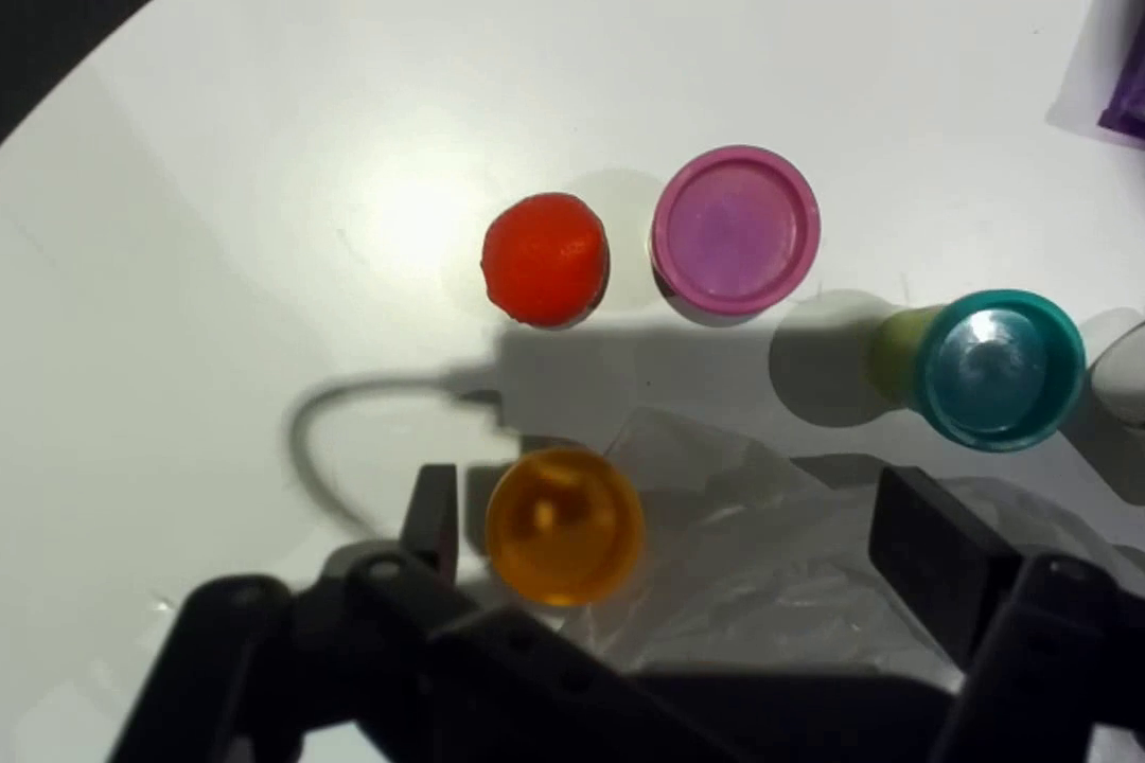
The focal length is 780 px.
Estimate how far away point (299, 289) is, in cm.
29.7
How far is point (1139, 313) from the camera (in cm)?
29.3
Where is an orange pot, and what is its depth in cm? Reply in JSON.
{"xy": [566, 526], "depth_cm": 24.6}
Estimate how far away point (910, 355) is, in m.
0.255
